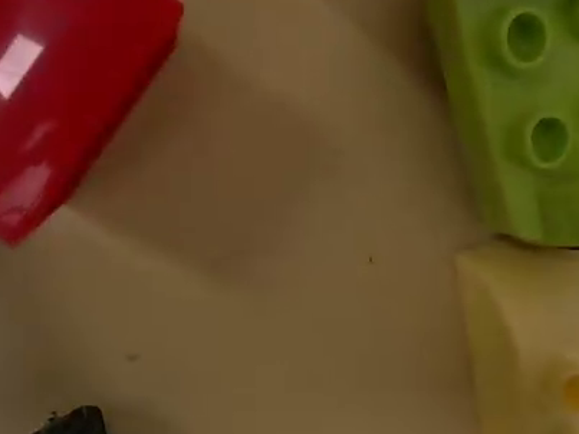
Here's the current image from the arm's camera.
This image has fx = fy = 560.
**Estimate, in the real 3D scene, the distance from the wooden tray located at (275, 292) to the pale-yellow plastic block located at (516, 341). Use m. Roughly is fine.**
0.04 m

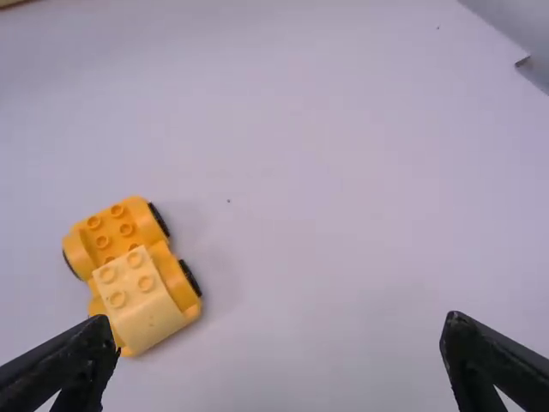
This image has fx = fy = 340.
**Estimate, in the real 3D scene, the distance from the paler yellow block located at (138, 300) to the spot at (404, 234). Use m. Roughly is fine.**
0.18 m

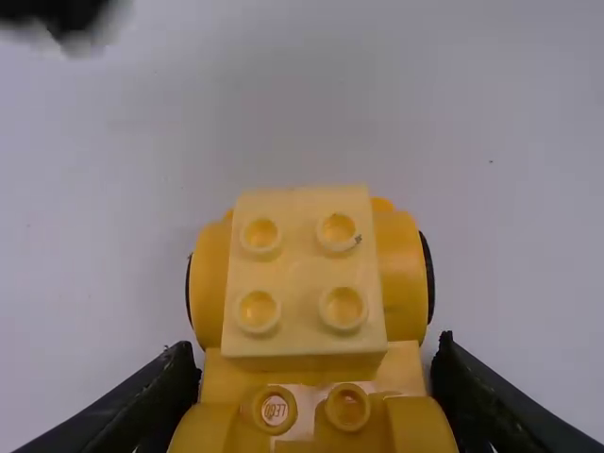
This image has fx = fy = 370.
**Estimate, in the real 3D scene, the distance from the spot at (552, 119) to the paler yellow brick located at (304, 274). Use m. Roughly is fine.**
0.13 m

